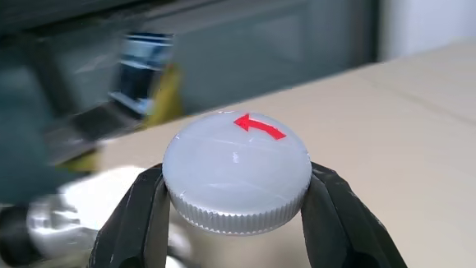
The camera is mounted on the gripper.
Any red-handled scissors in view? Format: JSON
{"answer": false}
